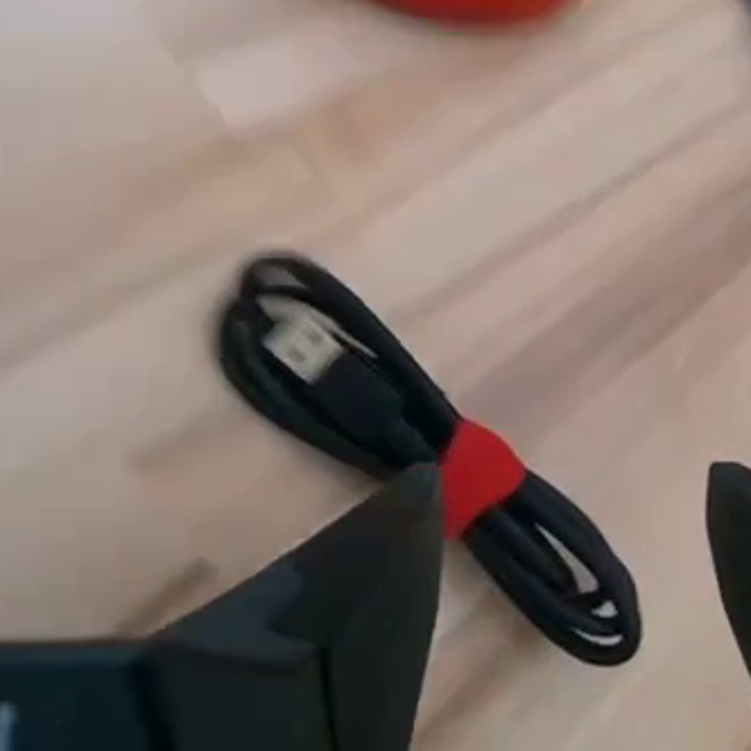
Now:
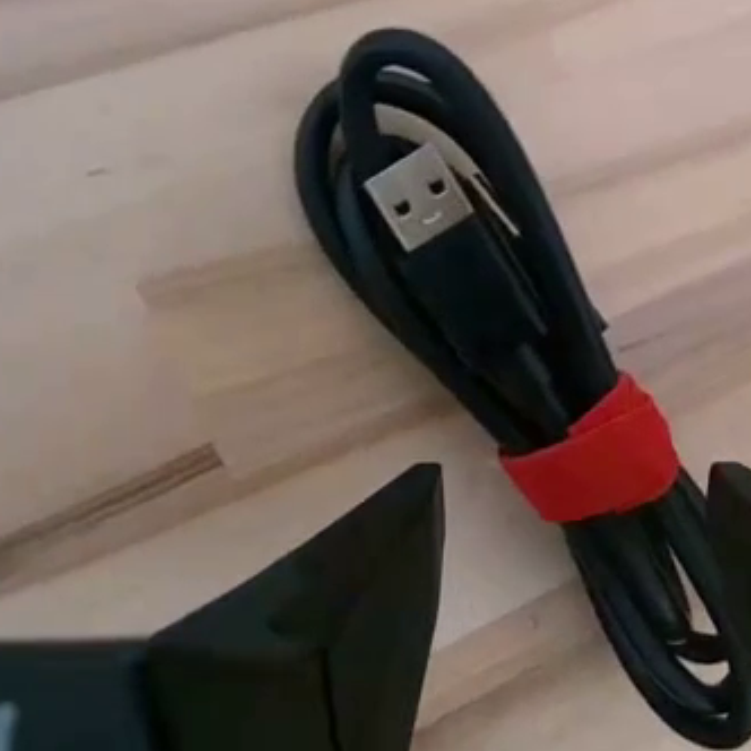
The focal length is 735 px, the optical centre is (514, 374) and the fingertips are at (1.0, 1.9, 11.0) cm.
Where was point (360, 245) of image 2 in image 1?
[271, 385]
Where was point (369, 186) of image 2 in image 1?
[270, 347]
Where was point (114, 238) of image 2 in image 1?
[101, 433]
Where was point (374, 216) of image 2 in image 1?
[277, 365]
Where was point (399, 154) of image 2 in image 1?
[284, 325]
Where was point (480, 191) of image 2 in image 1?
[344, 336]
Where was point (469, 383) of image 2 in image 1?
[367, 456]
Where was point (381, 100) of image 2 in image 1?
[267, 296]
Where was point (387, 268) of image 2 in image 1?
[294, 396]
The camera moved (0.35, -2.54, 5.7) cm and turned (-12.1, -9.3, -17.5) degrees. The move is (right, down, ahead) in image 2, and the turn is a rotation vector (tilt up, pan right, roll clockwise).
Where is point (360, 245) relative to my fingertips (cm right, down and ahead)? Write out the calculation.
Match in image 1: (271, 385)
Lens distortion: small
With the camera's turn undone = (271, 385) rotated by (12.1, 9.3, 17.5) degrees = (423, 177)
Shift in y = 177 - 245 = -68 px
Pixels from centre = 177 - 374 = -197 px
Depth = (focal length * move down - pixels from centre * move ahead) / shift = (735 * (-2.54) - (-197) * 5.7) / (-68) = (-1866.9 - (-1122.9)) / (-68) = -744 / (-68) = 10.9 cm
Right of the camera = (x - centre x) * depth / focal length = (360 - 514) * 10.9 / 735 = -2.3 cm
Down from the camera = (y - centre y) * depth / focal length = (245 - 374) * 10.9 / 735 = -1.9 cm
From the fingertips = (right, down, depth) - fingertips = (-2.3, -1.9, 10.9) - (1.0, 1.9, 11.0) = (-3.3, -3.8, -0.1) cm
Between the fingers? no
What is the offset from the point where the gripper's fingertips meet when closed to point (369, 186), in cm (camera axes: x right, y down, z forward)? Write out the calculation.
Match in image 1: (270, 347)
Lens distortion: small
With the camera's turn undone = (270, 347) rotated by (12.1, 9.3, 17.5) degrees = (431, 139)
Shift in x = 431 - 369 = 62 px
Pixels from centre = 431 - 514 = -83 px
Depth = (focal length * move right - pixels from centre * move ahead) / shift = (735 * 0.35 - (-83) * 5.7) / 62 = (257.25 - (-473.1)) / 62 = 730.35 / 62 = 11.8 cm
Right of the camera = (x - centre x) * depth / focal length = (369 - 514) * 11.8 / 735 = -2.3 cm
Down from the camera = (y - centre y) * depth / focal length = (186 - 374) * 11.8 / 735 = -3.0 cm
From the fingertips = (right, down, depth) - fingertips = (-2.3, -3.0, 11.8) - (1.0, 1.9, 11.0) = (-3.3, -4.9, 0.8) cm
Between the fingers? no
